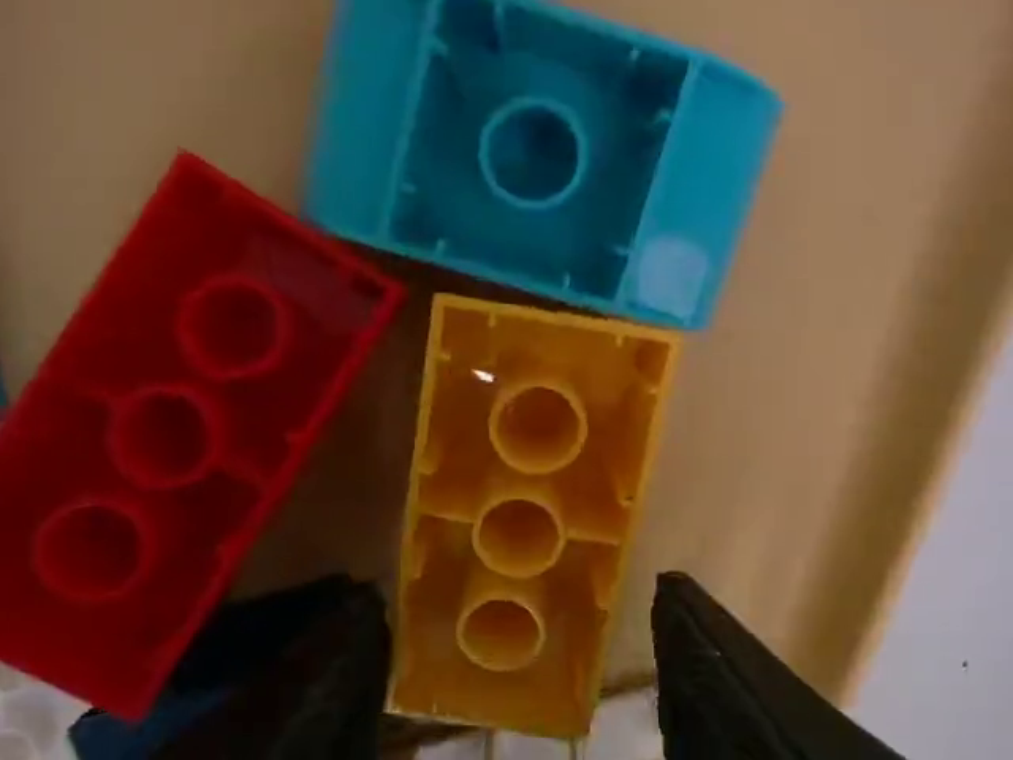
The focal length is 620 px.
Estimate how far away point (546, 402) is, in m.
0.090
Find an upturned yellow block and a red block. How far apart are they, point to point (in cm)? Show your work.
Upturned yellow block: pixel (519, 535), depth: about 9.2 cm
Red block: pixel (163, 428), depth: about 7.9 cm
Offset across the image: about 4.9 cm
Depth offset = 9.2 - 7.9 = 1.3 cm
Distance = sqrt(offset across the image^2 + depth offset^2) = sqrt(4.9^2 + 1.3^2) = 5.1 cm
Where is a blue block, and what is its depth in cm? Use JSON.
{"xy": [532, 154], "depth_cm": 8.2}
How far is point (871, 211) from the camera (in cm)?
9.9
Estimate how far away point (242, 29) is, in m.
0.096
